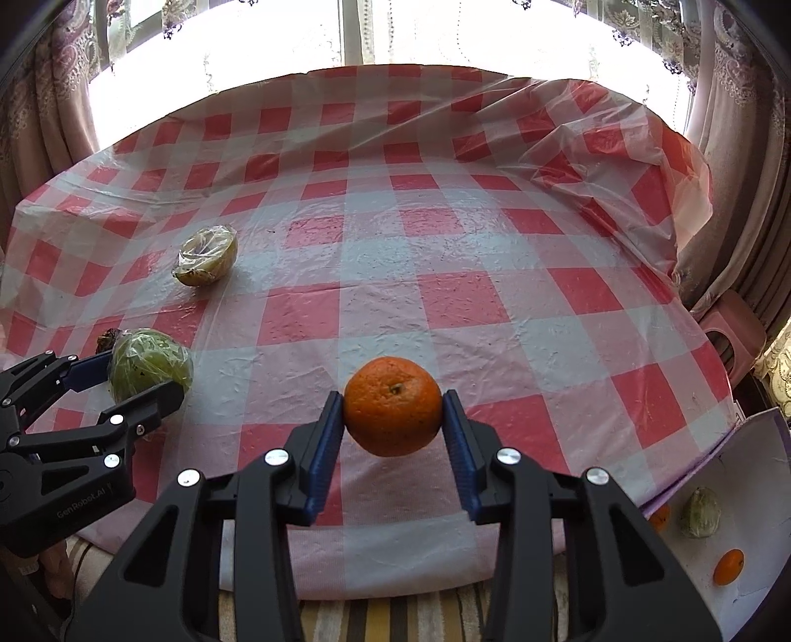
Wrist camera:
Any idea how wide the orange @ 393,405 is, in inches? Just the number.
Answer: 1.4
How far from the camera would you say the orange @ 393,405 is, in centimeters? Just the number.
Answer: 10.5
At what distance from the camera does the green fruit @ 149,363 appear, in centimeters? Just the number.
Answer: 12.3
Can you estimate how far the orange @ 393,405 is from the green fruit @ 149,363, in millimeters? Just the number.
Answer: 133
